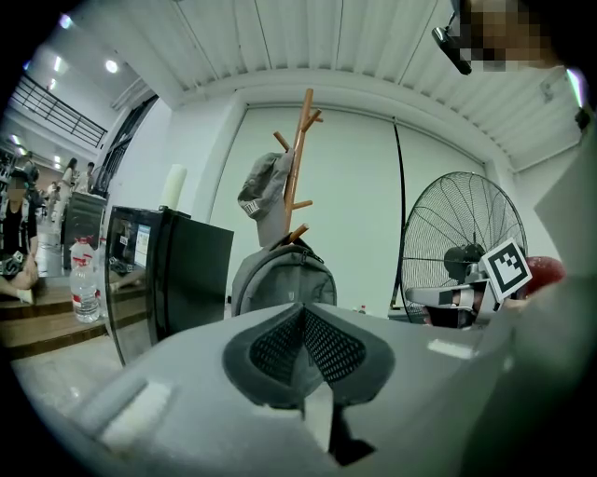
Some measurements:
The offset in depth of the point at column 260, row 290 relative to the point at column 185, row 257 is -8.3 cm.
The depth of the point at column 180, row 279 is 32.9 cm.
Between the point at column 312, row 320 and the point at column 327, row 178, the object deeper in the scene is the point at column 327, row 178.
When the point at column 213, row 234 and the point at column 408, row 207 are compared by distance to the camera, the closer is the point at column 213, row 234.
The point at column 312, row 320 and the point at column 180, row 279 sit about 43.3 cm from each other.
